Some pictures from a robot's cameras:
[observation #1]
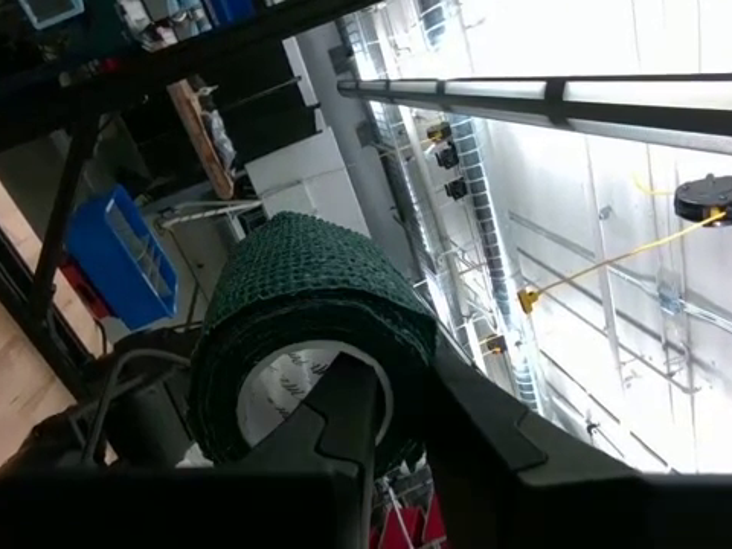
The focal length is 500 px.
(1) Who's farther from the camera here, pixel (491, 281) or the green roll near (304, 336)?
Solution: The more distant is pixel (491, 281).
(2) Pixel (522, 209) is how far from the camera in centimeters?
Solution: Pixel (522, 209) sits about 442 centimeters away.
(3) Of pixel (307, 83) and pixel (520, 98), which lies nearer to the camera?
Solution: Pixel (520, 98) sits closer.
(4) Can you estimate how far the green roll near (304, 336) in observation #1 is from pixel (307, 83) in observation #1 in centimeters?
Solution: Around 486 centimeters, point to point.
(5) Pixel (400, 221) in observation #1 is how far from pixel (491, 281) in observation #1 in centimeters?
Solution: My estimate is 122 centimeters.
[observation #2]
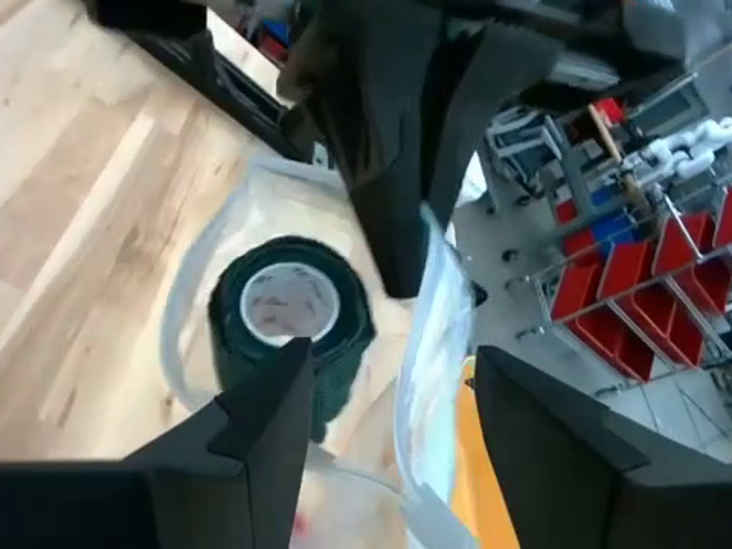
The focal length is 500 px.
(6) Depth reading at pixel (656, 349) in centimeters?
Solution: I'd estimate 323 centimeters.
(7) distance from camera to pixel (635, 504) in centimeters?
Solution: It's about 6 centimeters away.
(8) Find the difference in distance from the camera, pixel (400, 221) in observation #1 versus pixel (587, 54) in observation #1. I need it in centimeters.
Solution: Around 266 centimeters, I think.
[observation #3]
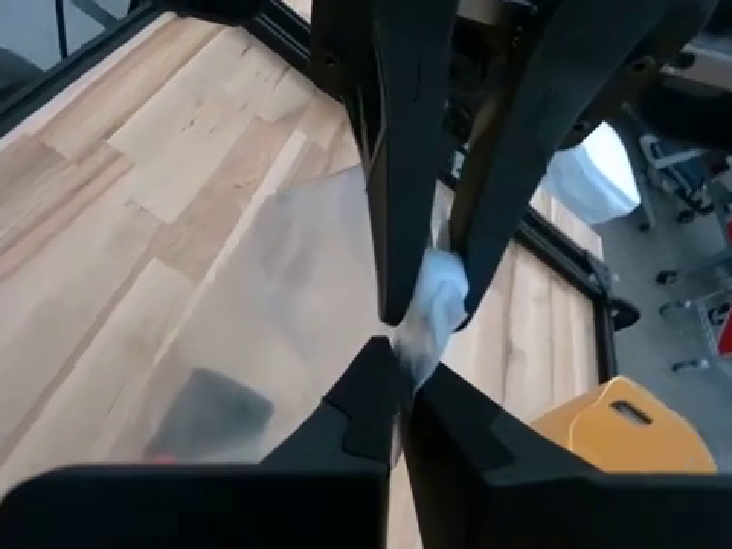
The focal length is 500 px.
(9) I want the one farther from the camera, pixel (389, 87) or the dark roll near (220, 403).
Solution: The dark roll near (220, 403) is more distant.
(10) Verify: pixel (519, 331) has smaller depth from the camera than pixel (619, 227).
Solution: Yes
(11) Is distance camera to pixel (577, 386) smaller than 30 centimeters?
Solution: No
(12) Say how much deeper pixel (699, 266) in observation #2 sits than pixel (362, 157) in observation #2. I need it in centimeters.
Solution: Estimated 259 centimeters.
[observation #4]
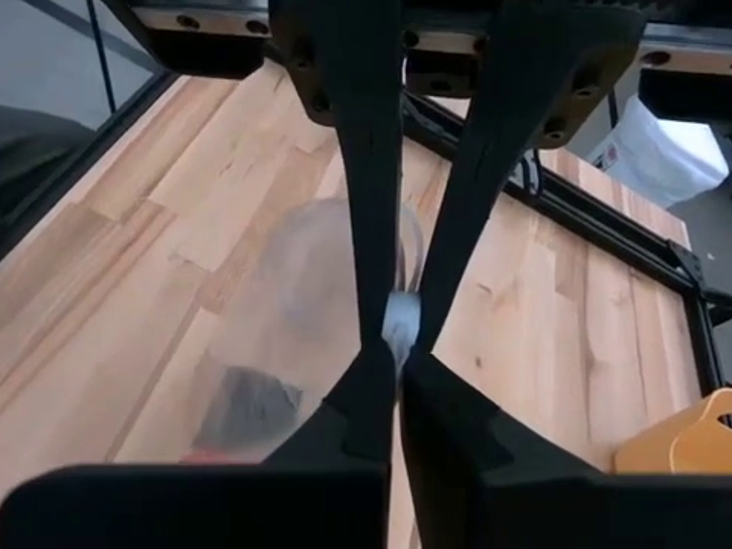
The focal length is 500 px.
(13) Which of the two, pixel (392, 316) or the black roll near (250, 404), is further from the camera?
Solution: The black roll near (250, 404) is more distant.
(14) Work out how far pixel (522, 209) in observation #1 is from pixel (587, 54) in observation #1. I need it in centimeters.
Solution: I get 172 centimeters.
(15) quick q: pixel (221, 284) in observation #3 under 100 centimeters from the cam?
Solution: Yes
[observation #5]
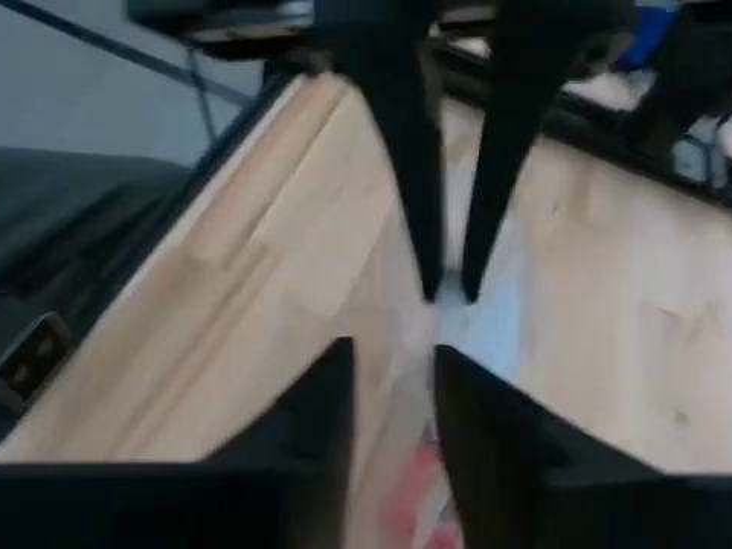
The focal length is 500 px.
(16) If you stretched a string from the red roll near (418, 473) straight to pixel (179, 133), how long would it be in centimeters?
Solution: I get 152 centimeters.
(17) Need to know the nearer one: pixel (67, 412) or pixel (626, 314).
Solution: Pixel (67, 412) is closer.
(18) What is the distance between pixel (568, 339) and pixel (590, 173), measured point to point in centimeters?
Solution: About 21 centimeters, straight-line.
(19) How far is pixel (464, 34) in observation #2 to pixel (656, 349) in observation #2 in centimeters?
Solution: About 365 centimeters.
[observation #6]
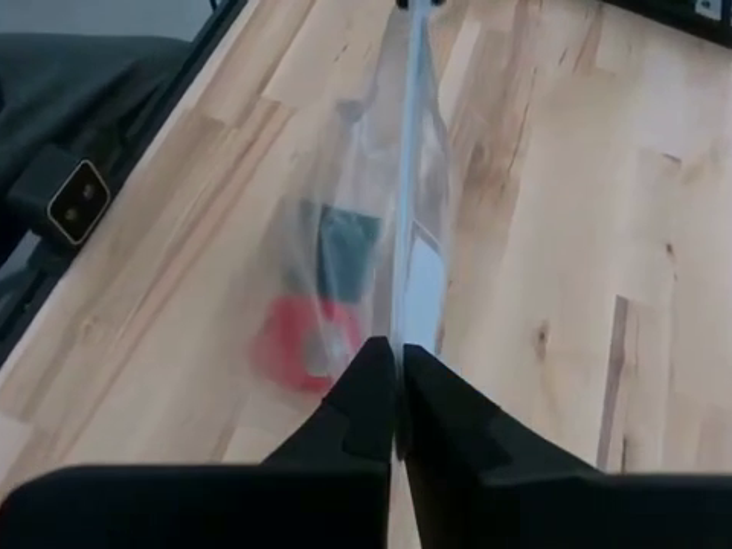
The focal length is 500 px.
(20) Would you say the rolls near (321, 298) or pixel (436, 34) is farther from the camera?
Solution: Pixel (436, 34) is the farther one.
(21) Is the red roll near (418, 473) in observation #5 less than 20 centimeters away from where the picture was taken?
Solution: No
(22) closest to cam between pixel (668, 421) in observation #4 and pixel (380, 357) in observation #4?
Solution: Looks like pixel (380, 357) in observation #4.
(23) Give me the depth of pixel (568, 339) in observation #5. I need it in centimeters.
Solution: Roughly 38 centimeters from the viewpoint.
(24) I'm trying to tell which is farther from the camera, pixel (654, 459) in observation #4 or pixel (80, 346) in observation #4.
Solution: The farther one is pixel (654, 459) in observation #4.
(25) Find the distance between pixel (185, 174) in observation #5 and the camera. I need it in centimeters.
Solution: About 39 centimeters.
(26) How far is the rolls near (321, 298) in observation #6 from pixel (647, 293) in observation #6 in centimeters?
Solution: roughly 25 centimeters
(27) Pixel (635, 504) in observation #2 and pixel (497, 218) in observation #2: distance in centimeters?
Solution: Just about 388 centimeters.
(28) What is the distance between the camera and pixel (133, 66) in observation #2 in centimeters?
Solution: 54 centimeters or so.
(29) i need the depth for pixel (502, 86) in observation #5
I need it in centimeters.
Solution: Its depth is about 12 centimeters.
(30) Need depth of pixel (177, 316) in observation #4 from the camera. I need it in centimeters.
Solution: Roughly 39 centimeters from the viewpoint.
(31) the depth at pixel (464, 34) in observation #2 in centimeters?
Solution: Close to 14 centimeters.
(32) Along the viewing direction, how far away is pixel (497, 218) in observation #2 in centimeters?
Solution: Maybe 378 centimeters.
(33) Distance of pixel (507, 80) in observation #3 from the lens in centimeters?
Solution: Pixel (507, 80) in observation #3 sits about 10 centimeters away.
